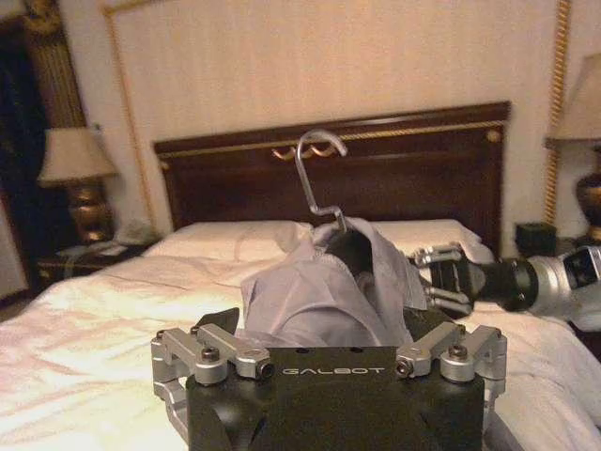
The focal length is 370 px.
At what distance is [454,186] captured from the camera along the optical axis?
178.7 centimetres

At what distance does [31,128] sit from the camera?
293.0cm

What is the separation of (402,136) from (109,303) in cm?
147.1

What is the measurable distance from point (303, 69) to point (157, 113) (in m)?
0.99

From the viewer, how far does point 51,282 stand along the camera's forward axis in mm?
2242

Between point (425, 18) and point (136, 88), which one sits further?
point (136, 88)

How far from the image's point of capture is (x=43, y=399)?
884mm

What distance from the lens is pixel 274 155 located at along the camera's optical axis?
6.739 feet

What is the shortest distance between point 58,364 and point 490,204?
1815mm

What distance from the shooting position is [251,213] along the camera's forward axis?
221.9cm

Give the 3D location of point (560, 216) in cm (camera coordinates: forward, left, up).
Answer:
(171.1, -120.3, 6.3)

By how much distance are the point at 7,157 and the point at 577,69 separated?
384.7 cm

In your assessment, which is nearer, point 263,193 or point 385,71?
point 385,71

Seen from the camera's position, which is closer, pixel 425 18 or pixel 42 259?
pixel 425 18

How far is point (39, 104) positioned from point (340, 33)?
2.45m

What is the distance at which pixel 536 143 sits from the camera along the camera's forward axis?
1662 mm

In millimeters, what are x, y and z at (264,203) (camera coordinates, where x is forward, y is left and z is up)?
(2169, 222, 156)

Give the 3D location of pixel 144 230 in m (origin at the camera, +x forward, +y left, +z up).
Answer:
(2.359, 1.012, -0.004)

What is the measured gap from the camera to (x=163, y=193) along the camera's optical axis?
8.033 ft

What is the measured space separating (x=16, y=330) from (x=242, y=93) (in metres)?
1.52

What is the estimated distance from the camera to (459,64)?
1684mm
